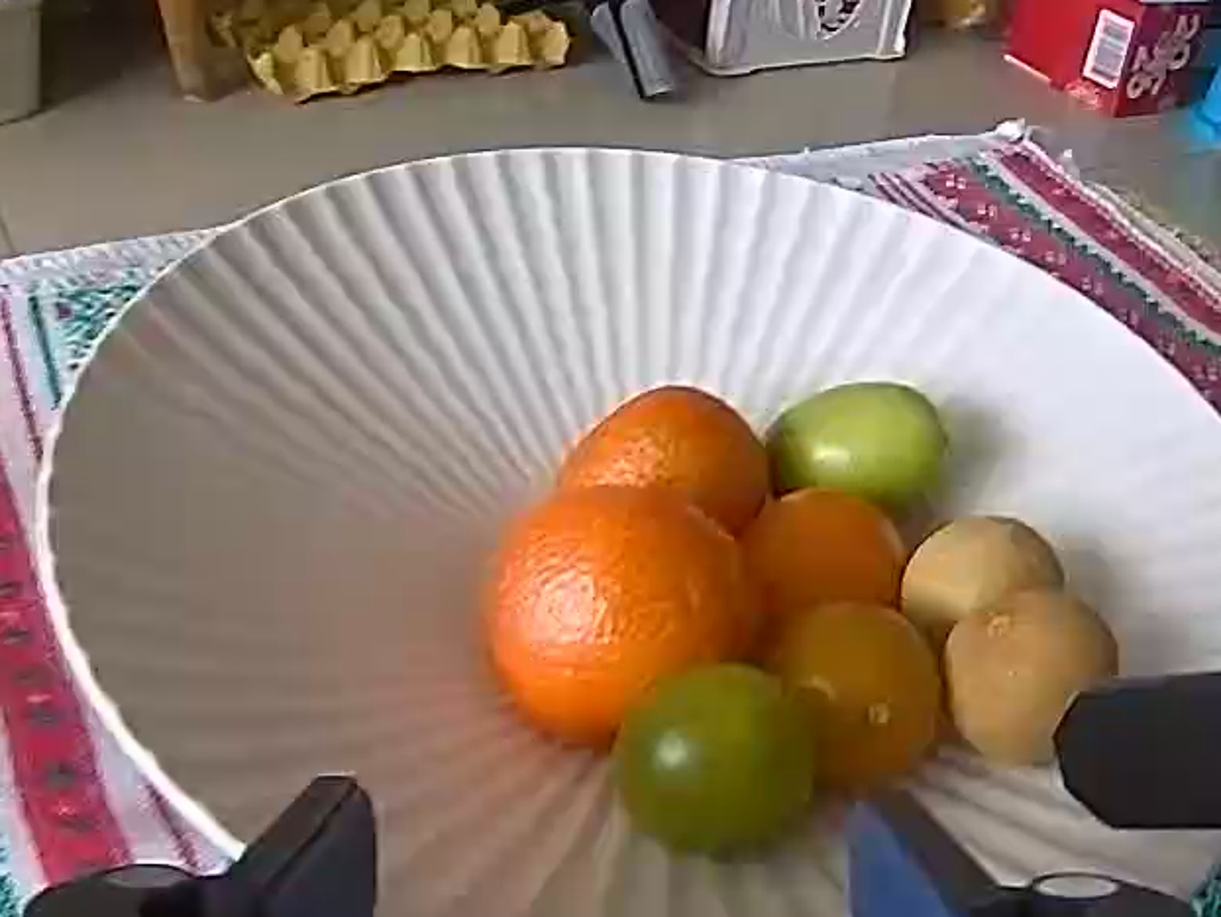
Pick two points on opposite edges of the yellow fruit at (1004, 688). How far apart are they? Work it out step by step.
Actual span ≈ 2.7 cm
Edges: (965, 740), (1076, 597)
Apparent span = √((1076 - 965)² + (740 - 597)²) = 181 px
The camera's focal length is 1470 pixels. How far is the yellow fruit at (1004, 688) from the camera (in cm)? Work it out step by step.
Distance from the camera = focal length × actual span / apparent span = 1470 × 2.7 / 181 = 21.9 cm
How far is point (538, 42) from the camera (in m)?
1.257
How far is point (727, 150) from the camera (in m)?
1.193
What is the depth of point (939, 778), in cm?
22.1
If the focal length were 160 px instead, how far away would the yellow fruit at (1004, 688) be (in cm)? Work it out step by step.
Distance from the camera = focal length × actual span / apparent span = 160 × 2.7 / 181 = 2.4 cm
